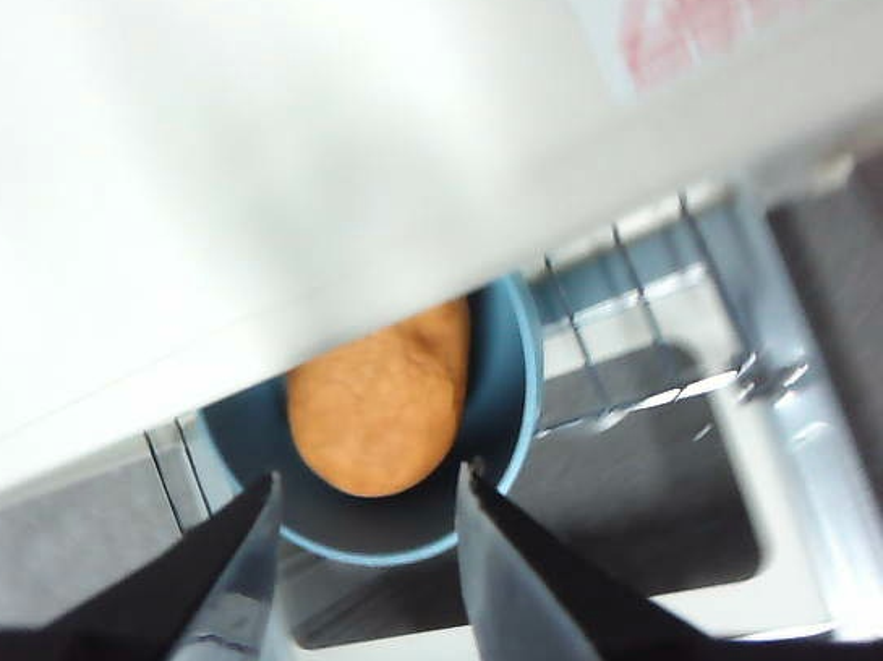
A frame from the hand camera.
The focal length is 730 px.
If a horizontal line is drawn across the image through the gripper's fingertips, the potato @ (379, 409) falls above it.
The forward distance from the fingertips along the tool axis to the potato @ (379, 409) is 0.084m.
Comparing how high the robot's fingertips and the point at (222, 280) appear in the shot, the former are lower.
